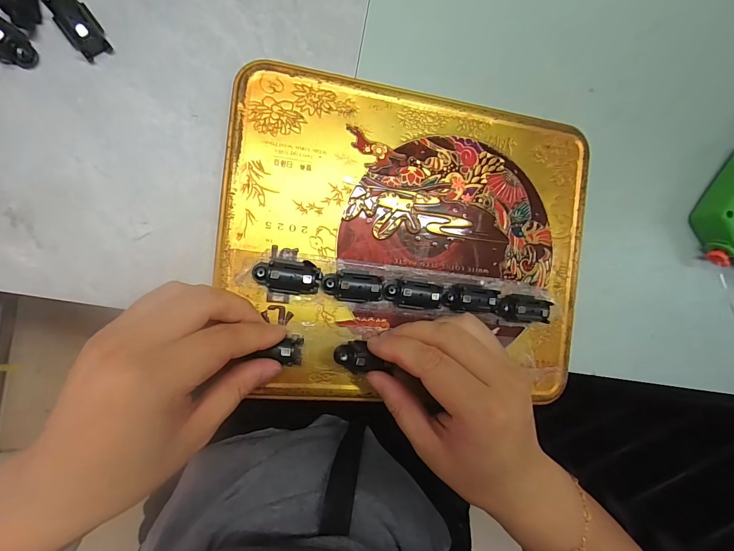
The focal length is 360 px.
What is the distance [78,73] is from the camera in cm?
19.7

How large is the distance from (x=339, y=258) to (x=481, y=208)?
3.92 inches

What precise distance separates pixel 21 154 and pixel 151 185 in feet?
0.213

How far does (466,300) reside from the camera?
0.719 ft

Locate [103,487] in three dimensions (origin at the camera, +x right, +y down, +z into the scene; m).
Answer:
(-0.101, 0.081, 0.139)

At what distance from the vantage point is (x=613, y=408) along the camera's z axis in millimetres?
655

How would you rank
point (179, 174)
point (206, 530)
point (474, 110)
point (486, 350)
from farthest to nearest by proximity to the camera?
point (206, 530) > point (474, 110) > point (179, 174) > point (486, 350)

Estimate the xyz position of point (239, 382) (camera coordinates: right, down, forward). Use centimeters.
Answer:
(-6.4, 5.3, 18.1)

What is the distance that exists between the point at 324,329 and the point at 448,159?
0.132 m

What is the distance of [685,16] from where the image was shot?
1.084ft

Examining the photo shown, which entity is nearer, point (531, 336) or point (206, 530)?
point (531, 336)

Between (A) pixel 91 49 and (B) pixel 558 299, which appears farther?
(B) pixel 558 299

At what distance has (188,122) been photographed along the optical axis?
209mm

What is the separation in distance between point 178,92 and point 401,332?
0.187m

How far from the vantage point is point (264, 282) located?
0.207 metres

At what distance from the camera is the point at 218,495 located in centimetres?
31.0

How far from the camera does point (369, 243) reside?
8.63 inches

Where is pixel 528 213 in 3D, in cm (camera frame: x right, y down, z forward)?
(10.9, -4.2, 24.2)

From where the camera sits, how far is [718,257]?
28.2 centimetres

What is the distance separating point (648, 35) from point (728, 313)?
0.273m

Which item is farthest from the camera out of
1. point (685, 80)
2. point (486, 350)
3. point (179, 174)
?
point (685, 80)

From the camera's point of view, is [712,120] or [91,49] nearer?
[91,49]

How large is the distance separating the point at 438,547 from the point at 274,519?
0.171m
